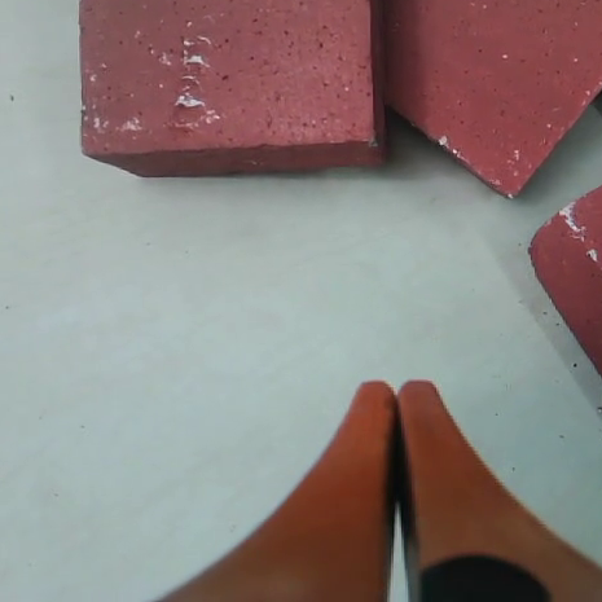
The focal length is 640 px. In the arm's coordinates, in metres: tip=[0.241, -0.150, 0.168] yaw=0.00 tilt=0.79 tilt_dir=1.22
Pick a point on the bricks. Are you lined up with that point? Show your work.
Bricks: at (229, 65)
Where the gripper would land if lowered straight down: (256, 478)
Error right in the image ≈ -0.033 m
Error up in the image ≈ 0.153 m
Image right, in the arm's axes = (cos(yaw), sin(yaw)) = (cos(0.00), sin(0.00)) = (1.000, 0.000)
Image up, in the arm's axes = (-sin(yaw), cos(yaw)) = (0.000, 1.000)
Move = error right × image right + error up × image up = -0.033 × (1.000, 0.000) + 0.153 × (0.000, 1.000) = (-0.033, 0.153) m
Target = tip + move = (0.241, -0.150) + (-0.033, 0.153) = (0.208, 0.003) m
Length of the move = √((-0.033)² + 0.153²) = 0.157 m
Lined up (within 0.02 m)? 0.157 ≥ 0.02, so no
